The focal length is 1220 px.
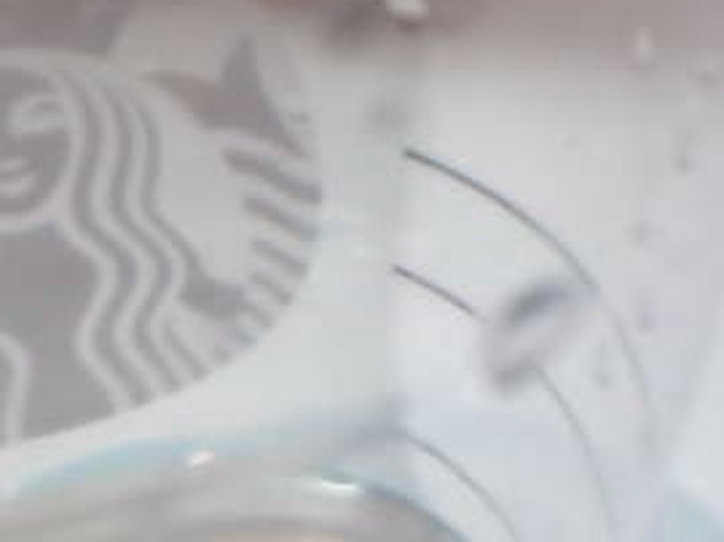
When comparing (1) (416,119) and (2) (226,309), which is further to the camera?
(1) (416,119)

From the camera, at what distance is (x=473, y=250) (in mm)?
245

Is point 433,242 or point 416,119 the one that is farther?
point 416,119

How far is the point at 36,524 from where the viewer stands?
0.19 m

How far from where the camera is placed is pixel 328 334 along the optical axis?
0.23m

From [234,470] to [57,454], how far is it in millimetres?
31

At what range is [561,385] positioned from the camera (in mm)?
215

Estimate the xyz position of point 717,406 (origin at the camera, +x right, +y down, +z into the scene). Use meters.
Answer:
(0.059, 0.023, 0.210)

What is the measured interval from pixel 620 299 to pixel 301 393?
6.4 centimetres

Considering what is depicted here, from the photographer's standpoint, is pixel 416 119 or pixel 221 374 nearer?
pixel 221 374

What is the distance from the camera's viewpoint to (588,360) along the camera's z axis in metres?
0.22

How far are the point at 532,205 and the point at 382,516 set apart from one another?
8.9 cm

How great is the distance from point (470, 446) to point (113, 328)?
0.232ft

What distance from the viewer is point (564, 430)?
20.6cm

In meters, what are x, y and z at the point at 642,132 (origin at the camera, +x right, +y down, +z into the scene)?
(0.060, -0.029, 0.276)

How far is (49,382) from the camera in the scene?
0.21 m

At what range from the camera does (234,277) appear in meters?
0.24

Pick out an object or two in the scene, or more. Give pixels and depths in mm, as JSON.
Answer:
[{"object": "coffee cup", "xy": [164, 401], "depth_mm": 211}]
